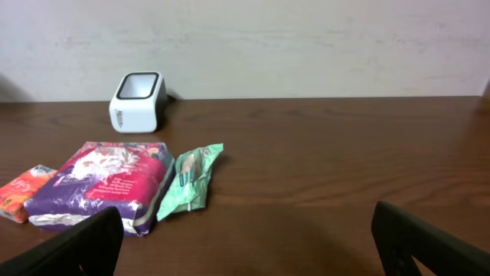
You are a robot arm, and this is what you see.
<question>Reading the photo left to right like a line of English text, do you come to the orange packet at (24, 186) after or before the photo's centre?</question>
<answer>Before.</answer>
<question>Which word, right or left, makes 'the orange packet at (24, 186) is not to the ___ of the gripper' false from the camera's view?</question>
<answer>Left.</answer>
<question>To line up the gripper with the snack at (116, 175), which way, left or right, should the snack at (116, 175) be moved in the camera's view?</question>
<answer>Right.</answer>
